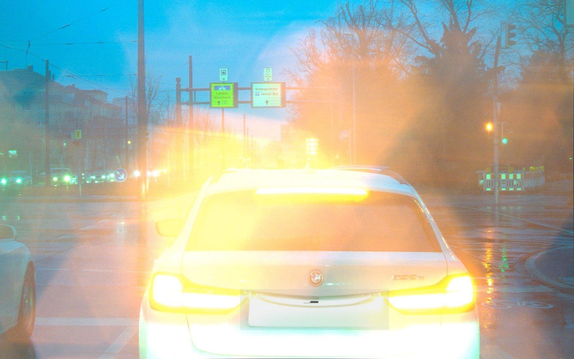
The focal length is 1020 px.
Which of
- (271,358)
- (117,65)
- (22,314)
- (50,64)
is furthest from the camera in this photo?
(50,64)

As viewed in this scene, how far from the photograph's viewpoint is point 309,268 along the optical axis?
4.87 m

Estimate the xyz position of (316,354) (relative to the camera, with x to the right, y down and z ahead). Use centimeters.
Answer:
(15, 84, 486)

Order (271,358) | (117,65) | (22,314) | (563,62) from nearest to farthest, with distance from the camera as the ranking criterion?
(271,358)
(22,314)
(563,62)
(117,65)

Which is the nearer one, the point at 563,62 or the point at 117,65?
the point at 563,62

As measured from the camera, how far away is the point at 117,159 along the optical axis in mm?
44706

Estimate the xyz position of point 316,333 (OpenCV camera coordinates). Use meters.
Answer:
(0.15, 0.75, 4.89)

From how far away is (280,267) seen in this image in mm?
4888

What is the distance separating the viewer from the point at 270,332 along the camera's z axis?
4846mm

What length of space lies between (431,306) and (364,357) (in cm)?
40

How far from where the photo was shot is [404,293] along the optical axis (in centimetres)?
487

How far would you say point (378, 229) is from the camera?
4884mm

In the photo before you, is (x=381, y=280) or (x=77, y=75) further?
(x=77, y=75)

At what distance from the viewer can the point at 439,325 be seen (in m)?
4.86

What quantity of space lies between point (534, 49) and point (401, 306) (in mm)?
12483

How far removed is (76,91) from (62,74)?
1005 millimetres

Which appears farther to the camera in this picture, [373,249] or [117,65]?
[117,65]

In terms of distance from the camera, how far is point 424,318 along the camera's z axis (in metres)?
4.88

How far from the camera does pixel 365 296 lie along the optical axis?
4872mm

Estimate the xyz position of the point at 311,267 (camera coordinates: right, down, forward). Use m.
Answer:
(0.13, 0.43, 4.87)

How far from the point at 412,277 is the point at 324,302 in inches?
17.2

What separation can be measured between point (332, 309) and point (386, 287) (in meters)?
0.28

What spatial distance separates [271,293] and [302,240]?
0.29m
